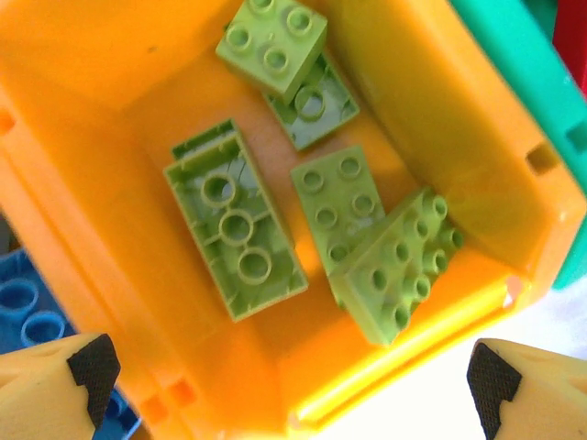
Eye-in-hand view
Give me the depth of the point at (x=23, y=304). I need it in centimeters. No need to be exact. Use a full sentence.
The point at (x=23, y=304) is at a depth of 13 centimetres.

Give me the depth of the green container @ (x=523, y=82). I need it in centimeters. No need to be exact. Use a full sentence.
The green container @ (x=523, y=82) is at a depth of 9 centimetres.

Give me the depth of the point at (x=142, y=206). I need it in centimeters. No need to be exact. Use a full sentence.
The point at (x=142, y=206) is at a depth of 13 centimetres.

Give me the depth of the point at (x=168, y=390). I need it in centimeters. No need to be exact. Use a full sentence.
The point at (x=168, y=390) is at a depth of 10 centimetres.

Give me the depth of the point at (x=189, y=214). I need it in centimeters. No need to be exact. Use a full sentence.
The point at (x=189, y=214) is at a depth of 14 centimetres.

Give me the depth of the point at (x=192, y=422). I need it in centimeters. No need to be exact. Use a full sentence.
The point at (x=192, y=422) is at a depth of 10 centimetres.

Tell me if the point at (x=515, y=111) is nearer to the camera than 5 centimetres.
No

